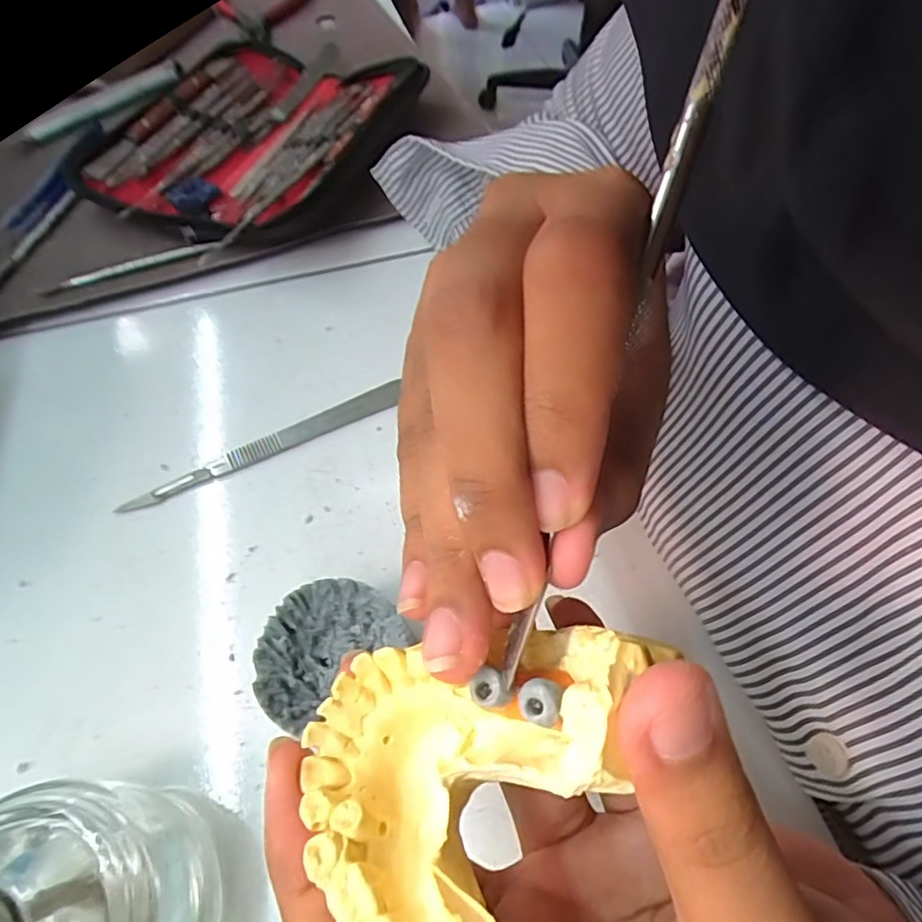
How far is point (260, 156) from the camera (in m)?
0.369
